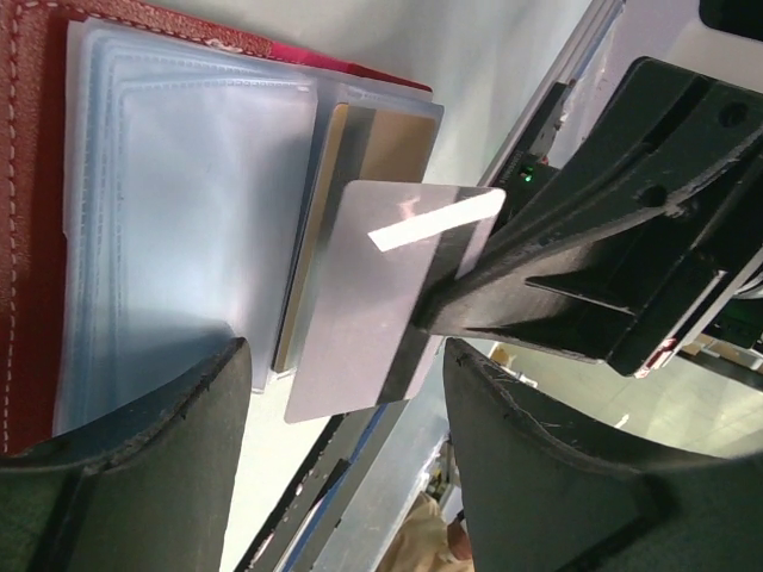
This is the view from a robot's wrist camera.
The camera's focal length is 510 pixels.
In image coordinates where y increases downward, which object has the smaller y value: the tan card at x=373, y=148 or the grey card at x=379, y=299?

The tan card.

To centre the dark-red card holder at x=23, y=179 by trimming the frame, which side should I trim, right or left?

Right.

If the photo were rotated 90 degrees clockwise, which would be further left: the grey card at x=379, y=299 or the tan card at x=373, y=148?

The grey card.

